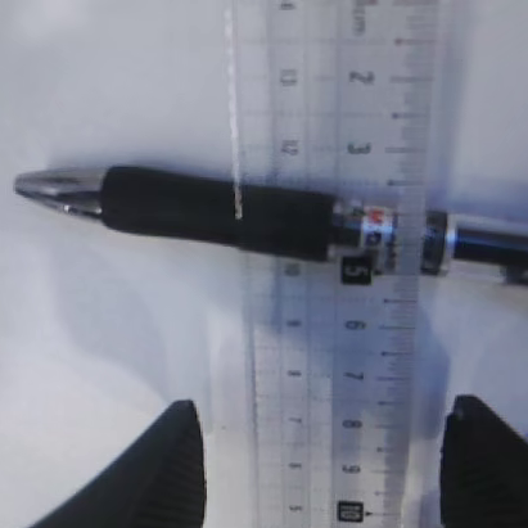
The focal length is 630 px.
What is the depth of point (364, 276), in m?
0.11
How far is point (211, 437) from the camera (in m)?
0.13
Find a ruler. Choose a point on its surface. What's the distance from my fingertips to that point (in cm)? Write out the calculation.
Where the fingertips would meet: at (318, 415), depth: about 12.1 cm
Ruler: at (332, 76), depth: about 10.2 cm
Forward = object depth - fingertip depth = 10.2 - 12.1 = -1.9 cm
Right of the fingertips: about 0.2 cm
Down from the fingertips: about -5.9 cm
Straight-line distance = sqrt(forward^2 + right^2 + down^2) = sqrt((-1.9)^2 + 0.2^2 + (-5.9)^2) = 6.2 cm
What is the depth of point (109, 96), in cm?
10.7
